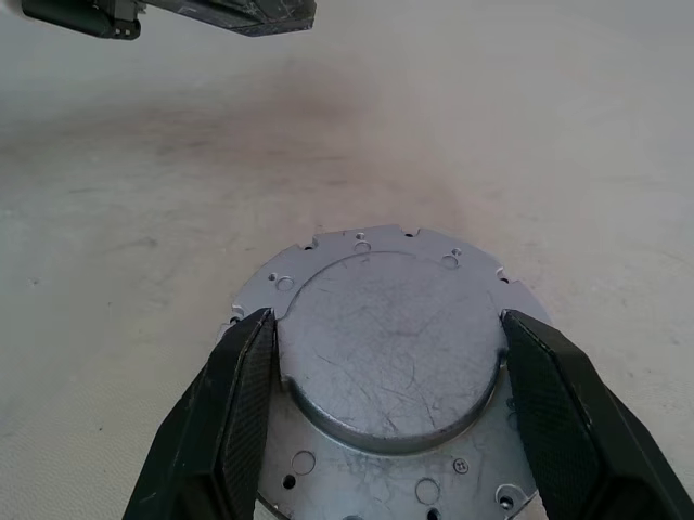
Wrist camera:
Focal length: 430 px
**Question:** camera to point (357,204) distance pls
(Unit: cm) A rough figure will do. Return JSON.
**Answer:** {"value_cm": 19}

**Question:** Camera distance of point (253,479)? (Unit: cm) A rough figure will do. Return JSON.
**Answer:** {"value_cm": 8}

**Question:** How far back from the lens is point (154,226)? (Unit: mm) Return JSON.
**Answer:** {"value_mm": 188}

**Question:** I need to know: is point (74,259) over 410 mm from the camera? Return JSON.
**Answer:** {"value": false}

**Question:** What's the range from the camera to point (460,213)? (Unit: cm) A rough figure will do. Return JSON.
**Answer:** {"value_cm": 19}

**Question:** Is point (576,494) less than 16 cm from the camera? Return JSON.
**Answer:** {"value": true}

